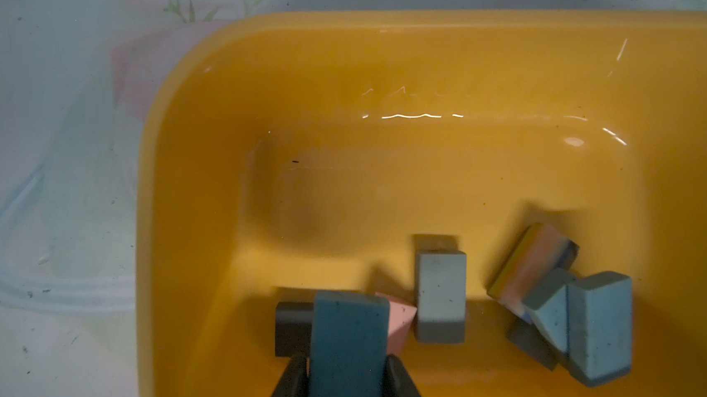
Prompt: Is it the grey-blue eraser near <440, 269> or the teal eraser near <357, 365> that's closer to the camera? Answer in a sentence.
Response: Of the grey-blue eraser near <440, 269> and the teal eraser near <357, 365>, the one in front from the camera's view is the teal eraser.

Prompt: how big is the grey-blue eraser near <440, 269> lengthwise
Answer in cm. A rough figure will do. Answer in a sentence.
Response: The maximum extent of the grey-blue eraser near <440, 269> is roughly 4 cm.

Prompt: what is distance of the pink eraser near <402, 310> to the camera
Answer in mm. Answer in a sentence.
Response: From the viewpoint of this photo, the pink eraser near <402, 310> is 140 mm away.

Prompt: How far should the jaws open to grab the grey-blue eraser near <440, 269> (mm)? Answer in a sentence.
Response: Width-wise, the grey-blue eraser near <440, 269> comes in at 25 mm.

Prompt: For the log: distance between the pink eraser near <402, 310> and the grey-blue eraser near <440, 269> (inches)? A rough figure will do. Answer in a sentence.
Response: As the crow flies, the pink eraser near <402, 310> to the grey-blue eraser near <440, 269> is 1 in.

